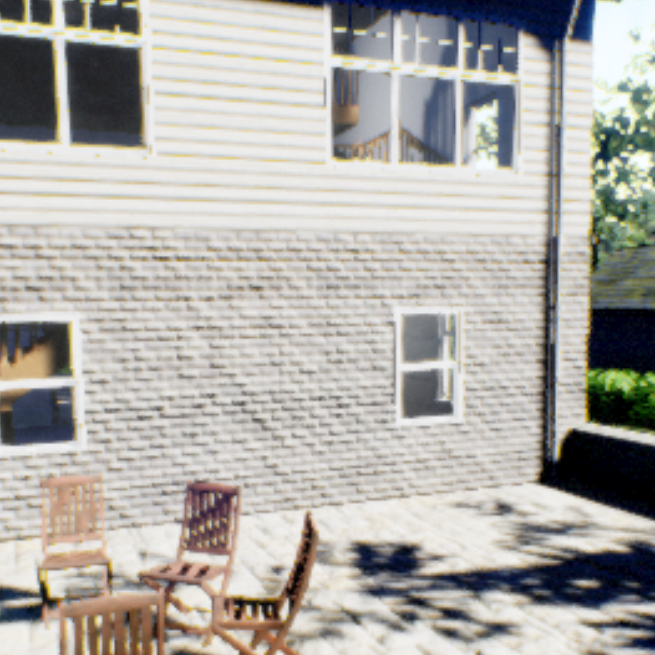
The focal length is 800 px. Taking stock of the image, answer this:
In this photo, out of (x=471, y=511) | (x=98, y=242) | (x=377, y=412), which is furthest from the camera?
(x=377, y=412)

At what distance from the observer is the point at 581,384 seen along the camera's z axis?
11716 millimetres

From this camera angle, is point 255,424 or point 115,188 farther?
point 255,424

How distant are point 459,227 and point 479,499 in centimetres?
365

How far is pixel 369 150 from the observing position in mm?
18041

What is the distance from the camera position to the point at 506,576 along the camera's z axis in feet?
24.2

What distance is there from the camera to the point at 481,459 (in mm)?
11097

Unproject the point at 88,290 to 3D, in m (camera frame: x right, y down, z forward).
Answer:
(-2.73, -0.38, 9.14)

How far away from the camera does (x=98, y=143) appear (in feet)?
61.8

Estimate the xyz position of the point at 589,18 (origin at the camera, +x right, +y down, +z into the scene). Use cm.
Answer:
(363, -422, 1163)

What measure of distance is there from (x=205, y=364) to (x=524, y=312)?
461 cm

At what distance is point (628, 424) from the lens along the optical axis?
23223 millimetres

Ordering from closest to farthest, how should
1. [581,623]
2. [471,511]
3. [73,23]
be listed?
1. [581,623]
2. [471,511]
3. [73,23]

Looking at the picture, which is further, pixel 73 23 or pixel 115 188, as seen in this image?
pixel 73 23

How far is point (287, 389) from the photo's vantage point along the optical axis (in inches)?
395

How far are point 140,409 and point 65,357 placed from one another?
1038 mm

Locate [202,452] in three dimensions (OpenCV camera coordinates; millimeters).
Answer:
(-1529, 1555, 9626)

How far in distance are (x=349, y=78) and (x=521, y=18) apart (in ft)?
25.4

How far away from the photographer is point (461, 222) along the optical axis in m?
10.9

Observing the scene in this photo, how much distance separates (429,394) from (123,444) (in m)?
7.79

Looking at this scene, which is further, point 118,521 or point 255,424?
point 255,424

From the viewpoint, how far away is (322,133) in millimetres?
10181

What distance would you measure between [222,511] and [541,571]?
3240mm
